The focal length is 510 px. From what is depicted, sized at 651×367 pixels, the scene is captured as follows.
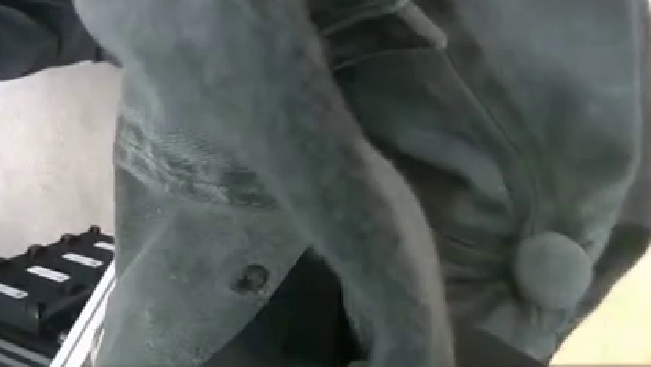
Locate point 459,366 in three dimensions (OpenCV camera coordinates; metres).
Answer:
(0.015, 0.021, 0.059)

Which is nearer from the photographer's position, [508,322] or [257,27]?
[257,27]

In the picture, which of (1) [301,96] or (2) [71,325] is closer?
(1) [301,96]

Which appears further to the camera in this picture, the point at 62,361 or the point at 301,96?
the point at 62,361

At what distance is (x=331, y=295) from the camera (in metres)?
0.077

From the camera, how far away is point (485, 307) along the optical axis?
13.1cm

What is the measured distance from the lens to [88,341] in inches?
12.26

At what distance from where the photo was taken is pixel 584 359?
263mm

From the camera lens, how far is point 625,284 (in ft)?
0.827

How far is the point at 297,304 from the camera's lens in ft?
0.240

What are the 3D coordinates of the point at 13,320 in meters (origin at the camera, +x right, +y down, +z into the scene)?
(-0.261, 0.114, 0.406)

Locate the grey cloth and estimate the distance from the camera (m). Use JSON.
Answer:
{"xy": [422, 170], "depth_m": 0.124}

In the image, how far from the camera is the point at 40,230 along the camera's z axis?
1.490 m

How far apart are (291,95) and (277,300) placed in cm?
3.0

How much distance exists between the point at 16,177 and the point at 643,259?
5.418ft

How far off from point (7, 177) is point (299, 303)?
1.731m

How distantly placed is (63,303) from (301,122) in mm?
424

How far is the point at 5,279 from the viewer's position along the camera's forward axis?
44.2 cm
